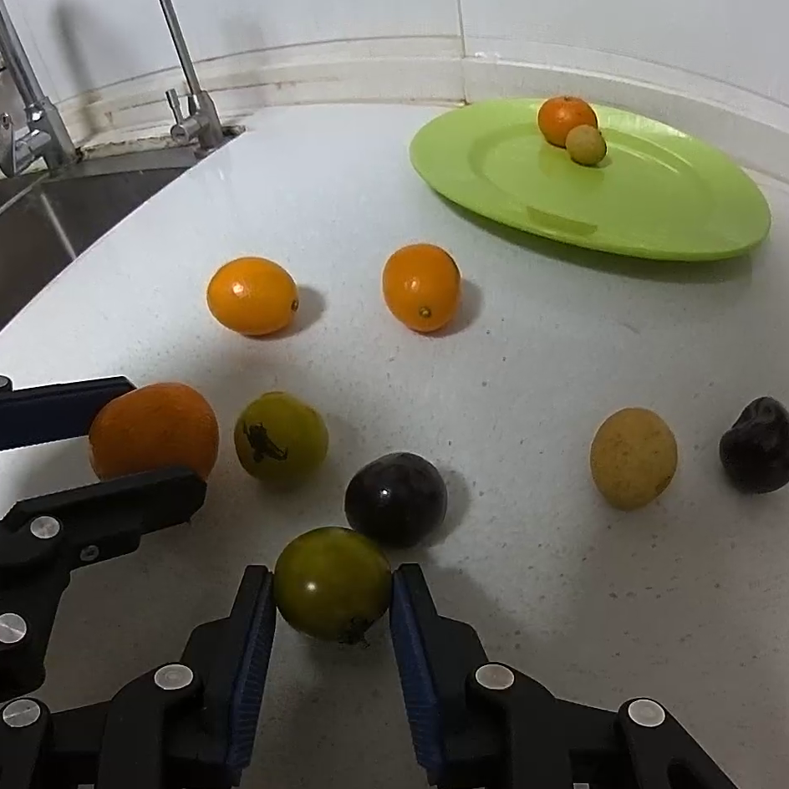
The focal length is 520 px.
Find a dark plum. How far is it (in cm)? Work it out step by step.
Pixel: (396, 498)
Endpoints: (355, 474), (440, 523)
Size in the image = √((440 − 355)² + (523 − 474)²) = 98 px
Physical size ≈ 2.6 cm
Depth = focal length × physical size / size in the image = 520 × 2.6 / 98 = 13.8 cm
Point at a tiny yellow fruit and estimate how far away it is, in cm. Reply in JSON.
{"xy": [587, 143], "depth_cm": 24.3}
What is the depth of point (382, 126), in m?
0.35
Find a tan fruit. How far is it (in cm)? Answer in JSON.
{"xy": [633, 458], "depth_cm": 12.3}
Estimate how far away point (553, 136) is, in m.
0.27
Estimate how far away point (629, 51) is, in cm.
25.5
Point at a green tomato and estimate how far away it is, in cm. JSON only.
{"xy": [331, 580], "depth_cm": 10.8}
